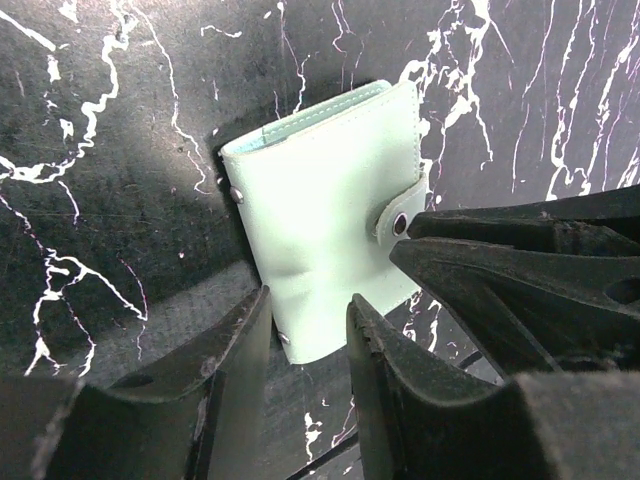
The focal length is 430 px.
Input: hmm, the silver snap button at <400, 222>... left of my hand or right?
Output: Right
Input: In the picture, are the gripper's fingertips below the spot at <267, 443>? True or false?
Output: False
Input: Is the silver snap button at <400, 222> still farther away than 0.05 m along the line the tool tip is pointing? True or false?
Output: False
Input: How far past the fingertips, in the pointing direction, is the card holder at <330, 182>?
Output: 32 mm
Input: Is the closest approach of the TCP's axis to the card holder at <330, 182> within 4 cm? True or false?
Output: True
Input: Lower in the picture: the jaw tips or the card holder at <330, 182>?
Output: The jaw tips
